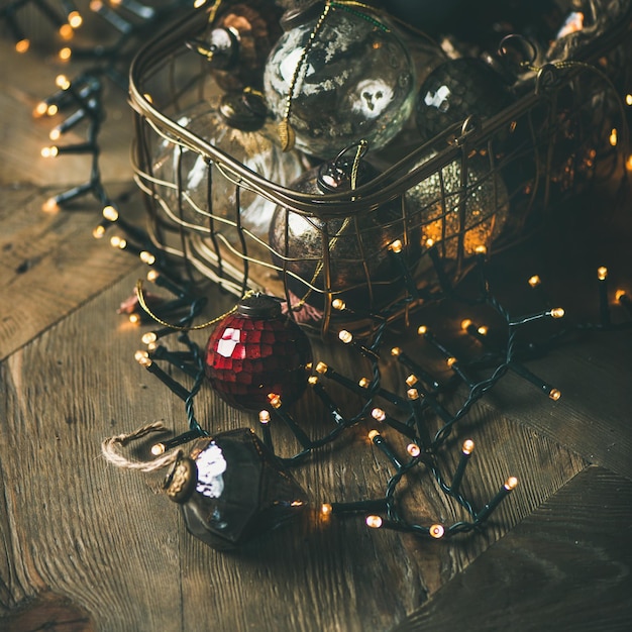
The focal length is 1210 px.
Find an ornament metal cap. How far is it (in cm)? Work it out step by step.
Pixel: (259, 306)
Opposite edges: (237, 306), (280, 306)
Span in the image = 280 - 237 = 43 px
Real span ≈ 2.6 cm
Distance = focal length * real span / span in the image = 1210 * 2.6 / 43 = 73.2 cm
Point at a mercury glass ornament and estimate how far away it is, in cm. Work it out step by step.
Pixel: (337, 241)
Opposite edges: (325, 163), (349, 302)
Span in the image = sqrt((349 - 325)^2 + (302 - 163)^2) = 141 px
Real span ≈ 8.7 cm
Distance = focal length * real span / span in the image = 1210 * 8.7 / 141 = 74.7 cm
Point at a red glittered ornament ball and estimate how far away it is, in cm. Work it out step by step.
Pixel: (257, 354)
Opposite edges: (249, 409), (266, 295)
Span in the image = sqrt((266 - 249)^2 + (409 - 295)^2) = 115 px
Real span ≈ 7.1 cm
Distance = focal length * real span / span in the image = 1210 * 7.1 / 115 = 74.7 cm
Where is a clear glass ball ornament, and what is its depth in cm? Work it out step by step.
Pixel: (212, 180)
Opposite edges: (192, 228), (254, 97)
Span in the image = sqrt((254 - 192)^2 + (228 - 97)^2) = 145 px
Real span ≈ 9.7 cm
Distance = focal length * real span / span in the image = 1210 * 9.7 / 145 = 80.9 cm
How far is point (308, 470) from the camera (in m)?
0.749
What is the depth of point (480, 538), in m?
0.710
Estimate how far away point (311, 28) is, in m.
0.751
